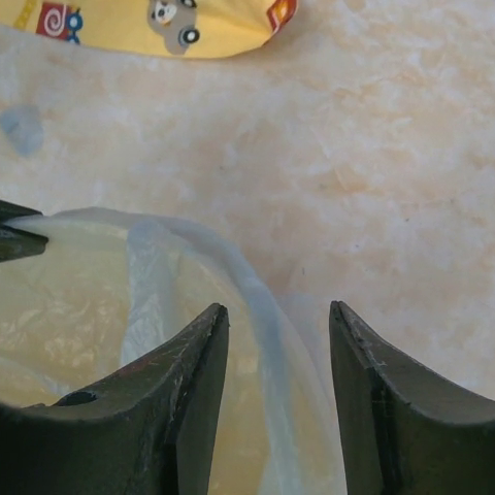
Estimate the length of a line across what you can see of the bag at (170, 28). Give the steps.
Physical size ≈ 27.5 cm
Edge pixels: (18, 28), (279, 28)
Size in pixels = 279 − 18 = 261 px
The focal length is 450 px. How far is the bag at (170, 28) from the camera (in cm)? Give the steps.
Depth = focal length × physical size / size in pixels = 450 × 27.5 / 261 = 47.4 cm
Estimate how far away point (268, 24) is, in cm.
44.8
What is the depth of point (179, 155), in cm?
44.2
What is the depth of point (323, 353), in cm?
41.8
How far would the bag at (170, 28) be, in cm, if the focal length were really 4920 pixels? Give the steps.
Depth = focal length × physical size / size in pixels = 4920 × 27.5 / 261 = 518.4 cm
